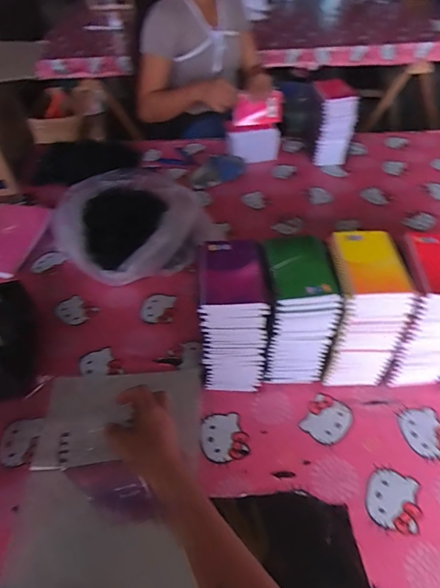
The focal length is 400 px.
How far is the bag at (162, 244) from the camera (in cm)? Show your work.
Edges: (51, 230), (219, 230)
True size: about 38.6 cm
Apparent size = 219 - 51 = 168 px
Depth = focal length * true size / apparent size = 400 * 38.6 / 168 = 91.9 cm
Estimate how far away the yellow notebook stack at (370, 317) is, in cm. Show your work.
Edges: (374, 231), (368, 385)
True size: about 24.9 cm
Apparent size = sqrt((374 - 368)^2 + (385 - 231)^2) = 154 px
Depth = focal length * true size / apparent size = 400 * 24.9 / 154 = 64.7 cm
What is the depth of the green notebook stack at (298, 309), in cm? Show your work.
Edges: (301, 236), (304, 383)
True size: about 23.7 cm
Apparent size = sqrt((304 - 301)^2 + (383 - 236)^2) = 147 px
Depth = focal length * true size / apparent size = 400 * 23.7 / 147 = 64.5 cm
